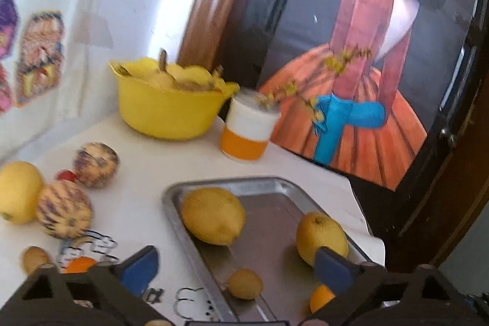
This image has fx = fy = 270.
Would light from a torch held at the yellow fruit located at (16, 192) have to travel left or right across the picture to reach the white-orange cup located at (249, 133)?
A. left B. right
B
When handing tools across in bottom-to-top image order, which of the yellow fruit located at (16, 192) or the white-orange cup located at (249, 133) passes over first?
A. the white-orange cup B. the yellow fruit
B
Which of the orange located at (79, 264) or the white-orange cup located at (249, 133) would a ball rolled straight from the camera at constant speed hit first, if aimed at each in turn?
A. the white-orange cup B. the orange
B
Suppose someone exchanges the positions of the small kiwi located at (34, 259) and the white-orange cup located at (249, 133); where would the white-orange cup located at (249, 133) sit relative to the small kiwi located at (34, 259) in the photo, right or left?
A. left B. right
A
